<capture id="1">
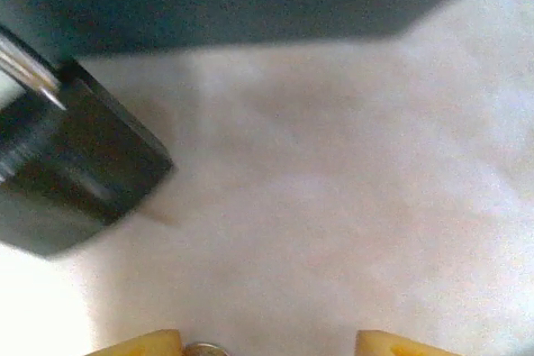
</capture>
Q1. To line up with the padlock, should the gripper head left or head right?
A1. left

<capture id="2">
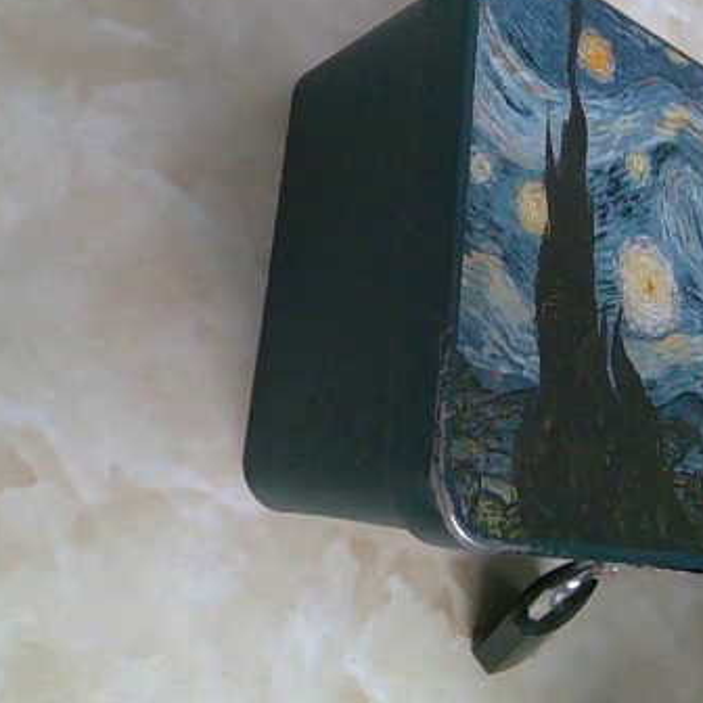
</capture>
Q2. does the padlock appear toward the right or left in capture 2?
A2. right

